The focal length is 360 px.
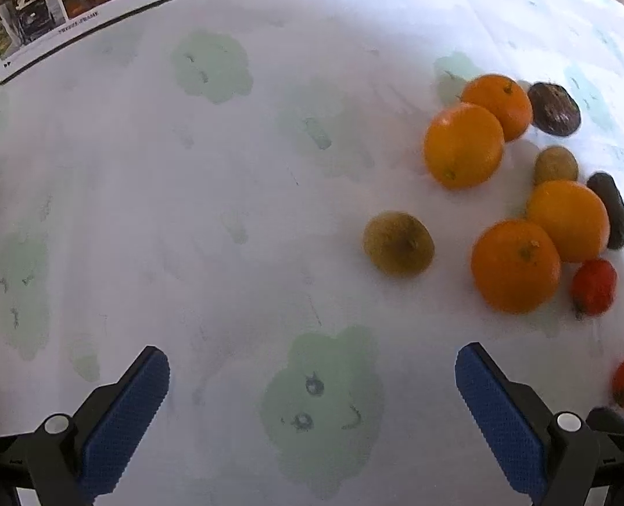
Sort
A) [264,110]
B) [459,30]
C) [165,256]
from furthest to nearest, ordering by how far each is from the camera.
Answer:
[459,30] → [264,110] → [165,256]

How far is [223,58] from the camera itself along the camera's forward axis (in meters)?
0.185

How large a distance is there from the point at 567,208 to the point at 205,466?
7.23 inches

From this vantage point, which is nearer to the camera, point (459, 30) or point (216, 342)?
point (216, 342)

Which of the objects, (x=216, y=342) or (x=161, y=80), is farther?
(x=161, y=80)

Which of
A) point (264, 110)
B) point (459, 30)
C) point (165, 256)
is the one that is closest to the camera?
point (165, 256)

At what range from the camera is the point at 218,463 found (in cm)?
11.6

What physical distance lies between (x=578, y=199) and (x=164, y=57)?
0.798ft

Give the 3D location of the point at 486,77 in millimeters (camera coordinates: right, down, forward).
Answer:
(90, -90, 153)

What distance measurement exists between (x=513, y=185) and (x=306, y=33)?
6.06 inches

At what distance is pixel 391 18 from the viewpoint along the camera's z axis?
0.205 meters

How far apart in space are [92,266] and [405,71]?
19.7 cm

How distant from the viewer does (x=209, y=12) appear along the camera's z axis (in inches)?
8.05

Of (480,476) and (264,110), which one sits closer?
(480,476)

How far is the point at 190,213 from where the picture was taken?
0.151 metres

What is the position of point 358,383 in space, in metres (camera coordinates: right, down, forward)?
(0.018, 0.050, 0.129)

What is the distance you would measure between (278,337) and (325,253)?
3.9 centimetres

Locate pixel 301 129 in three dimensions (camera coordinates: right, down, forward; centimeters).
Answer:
(-0.5, -6.0, 16.8)

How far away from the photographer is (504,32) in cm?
21.1

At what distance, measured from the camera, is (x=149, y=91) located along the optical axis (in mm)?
176

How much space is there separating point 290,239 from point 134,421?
0.093 meters

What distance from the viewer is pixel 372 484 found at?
4.54 inches

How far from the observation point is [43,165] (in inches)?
6.25
